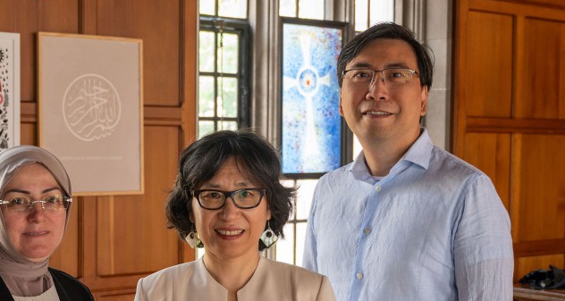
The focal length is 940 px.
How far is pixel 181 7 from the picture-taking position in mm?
4699

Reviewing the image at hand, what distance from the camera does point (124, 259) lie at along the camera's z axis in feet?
14.7

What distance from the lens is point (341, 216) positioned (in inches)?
90.3

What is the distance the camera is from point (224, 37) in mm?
5209

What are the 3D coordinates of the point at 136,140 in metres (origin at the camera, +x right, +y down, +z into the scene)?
(-0.70, -0.05, 4.49)

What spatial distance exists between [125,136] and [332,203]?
228 cm

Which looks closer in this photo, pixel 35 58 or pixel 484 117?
pixel 35 58

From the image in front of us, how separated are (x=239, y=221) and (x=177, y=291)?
201mm

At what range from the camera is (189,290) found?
1.93 meters

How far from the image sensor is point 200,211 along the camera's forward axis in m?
1.91

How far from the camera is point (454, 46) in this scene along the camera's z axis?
592cm

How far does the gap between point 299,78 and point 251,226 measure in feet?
11.8

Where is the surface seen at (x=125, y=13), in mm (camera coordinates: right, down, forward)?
(-753, -658, 4488)

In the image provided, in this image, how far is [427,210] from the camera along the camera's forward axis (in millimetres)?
2124

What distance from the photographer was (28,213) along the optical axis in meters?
1.98

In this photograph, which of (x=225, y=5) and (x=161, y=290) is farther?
(x=225, y=5)

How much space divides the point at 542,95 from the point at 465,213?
15.0 ft

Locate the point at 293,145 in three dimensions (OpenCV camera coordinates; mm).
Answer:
(62, -30, 5446)

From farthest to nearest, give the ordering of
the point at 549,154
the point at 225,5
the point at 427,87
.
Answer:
1. the point at 549,154
2. the point at 225,5
3. the point at 427,87

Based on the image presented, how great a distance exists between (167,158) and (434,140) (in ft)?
6.57

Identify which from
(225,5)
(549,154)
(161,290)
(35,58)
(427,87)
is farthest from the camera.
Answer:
(549,154)

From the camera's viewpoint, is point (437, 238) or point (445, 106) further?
point (445, 106)

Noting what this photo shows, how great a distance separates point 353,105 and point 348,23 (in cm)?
354
